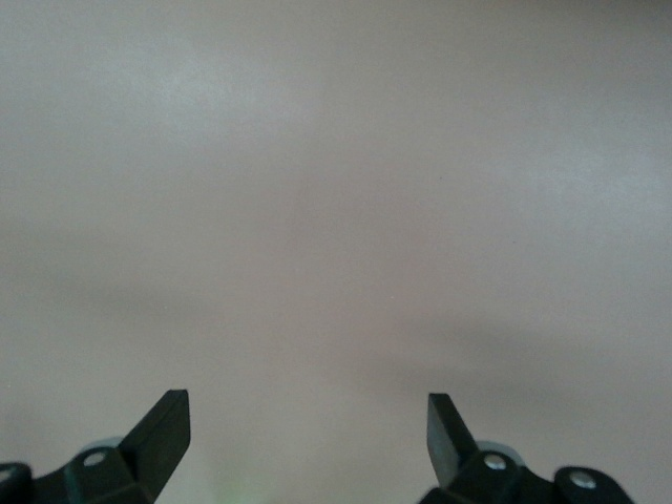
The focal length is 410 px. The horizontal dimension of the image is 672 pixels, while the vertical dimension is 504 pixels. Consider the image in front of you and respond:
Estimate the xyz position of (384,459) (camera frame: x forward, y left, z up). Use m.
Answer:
(0.589, -0.067, -0.300)

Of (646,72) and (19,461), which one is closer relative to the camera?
(646,72)

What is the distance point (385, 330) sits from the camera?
0.558 m

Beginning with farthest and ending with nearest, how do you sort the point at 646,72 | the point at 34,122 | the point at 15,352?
1. the point at 15,352
2. the point at 34,122
3. the point at 646,72

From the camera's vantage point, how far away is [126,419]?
0.601m

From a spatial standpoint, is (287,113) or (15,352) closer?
(287,113)

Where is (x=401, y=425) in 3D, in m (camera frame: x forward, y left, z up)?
(0.578, -0.090, -0.246)

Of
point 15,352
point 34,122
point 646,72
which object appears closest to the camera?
point 646,72

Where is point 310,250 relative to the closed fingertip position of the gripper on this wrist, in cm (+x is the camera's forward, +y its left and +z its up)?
(38.2, 2.7, 6.4)

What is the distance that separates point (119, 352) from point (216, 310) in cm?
16.2

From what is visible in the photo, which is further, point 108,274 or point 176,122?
point 108,274

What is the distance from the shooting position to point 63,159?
21.33 inches

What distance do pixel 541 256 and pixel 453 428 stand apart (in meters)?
0.472

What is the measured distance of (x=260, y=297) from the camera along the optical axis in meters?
0.560

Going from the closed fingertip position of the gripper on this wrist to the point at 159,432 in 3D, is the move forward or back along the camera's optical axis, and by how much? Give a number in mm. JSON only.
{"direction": "back", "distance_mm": 39}

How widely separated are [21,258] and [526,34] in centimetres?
73.3

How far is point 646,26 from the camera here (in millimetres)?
478

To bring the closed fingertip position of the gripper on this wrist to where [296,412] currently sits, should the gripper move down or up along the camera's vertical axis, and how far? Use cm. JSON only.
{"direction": "down", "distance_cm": 16.9}

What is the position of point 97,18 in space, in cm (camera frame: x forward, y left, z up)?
(51.1, 30.7, 29.9)

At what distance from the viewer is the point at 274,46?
506mm

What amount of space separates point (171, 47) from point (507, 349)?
0.592 meters

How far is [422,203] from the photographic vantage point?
528 millimetres

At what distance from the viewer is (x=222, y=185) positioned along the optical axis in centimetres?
53.7

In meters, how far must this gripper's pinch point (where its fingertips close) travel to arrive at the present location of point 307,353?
0.415

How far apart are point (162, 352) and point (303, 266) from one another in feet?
0.798

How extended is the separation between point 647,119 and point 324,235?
16.71 inches

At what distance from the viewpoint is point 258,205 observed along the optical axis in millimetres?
539
